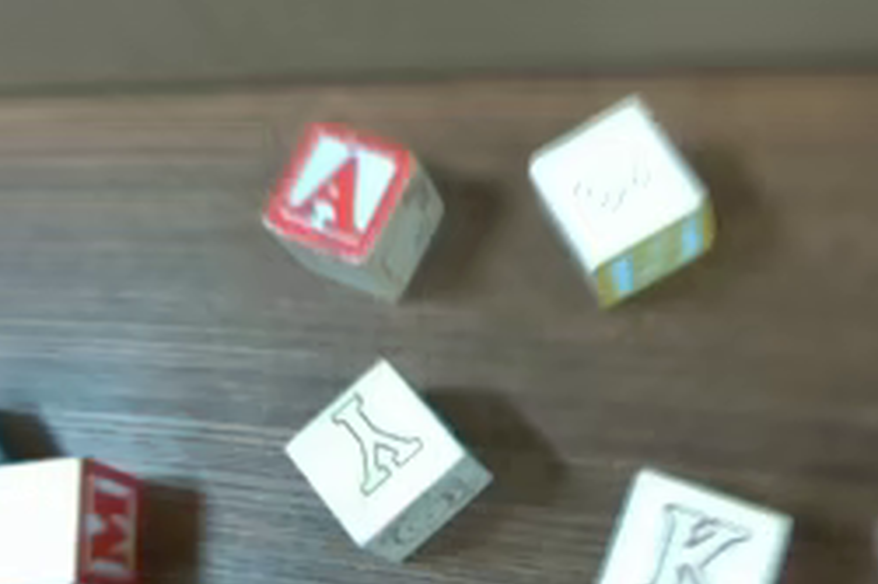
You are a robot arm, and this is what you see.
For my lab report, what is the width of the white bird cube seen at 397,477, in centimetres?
Approximately 3.7 centimetres
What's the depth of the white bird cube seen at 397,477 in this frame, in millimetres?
Approximately 242 millimetres
